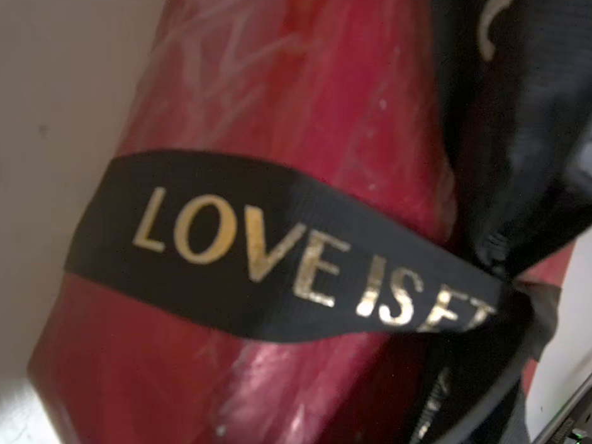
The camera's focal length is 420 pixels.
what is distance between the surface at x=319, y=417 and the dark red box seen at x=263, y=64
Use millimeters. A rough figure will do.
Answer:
57 millimeters
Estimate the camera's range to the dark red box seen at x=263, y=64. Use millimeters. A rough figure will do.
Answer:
70 millimeters
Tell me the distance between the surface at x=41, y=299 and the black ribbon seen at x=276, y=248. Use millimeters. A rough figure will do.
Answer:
83 millimeters
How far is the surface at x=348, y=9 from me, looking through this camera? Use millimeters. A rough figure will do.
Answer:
70 millimeters
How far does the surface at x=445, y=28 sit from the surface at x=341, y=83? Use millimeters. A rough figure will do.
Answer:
22 millimeters
